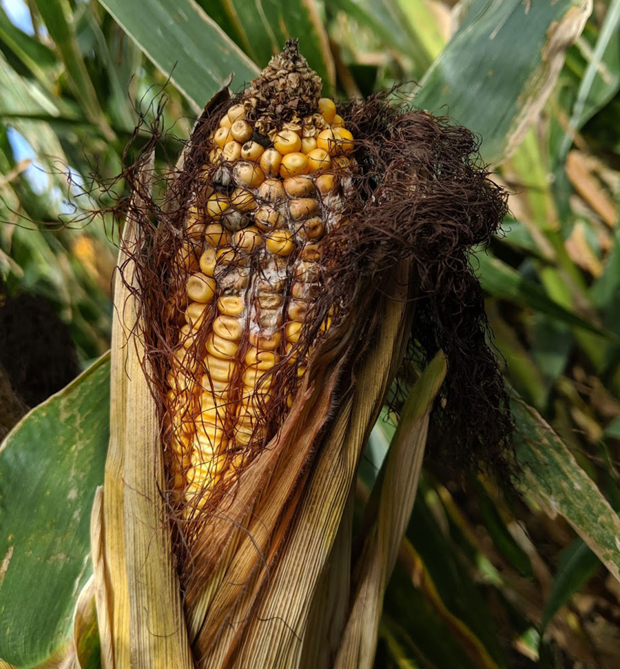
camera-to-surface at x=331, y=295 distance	9.7 inches
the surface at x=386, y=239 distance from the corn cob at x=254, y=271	1.6 inches
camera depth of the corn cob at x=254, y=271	10.1 inches
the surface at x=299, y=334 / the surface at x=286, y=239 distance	1.1 inches
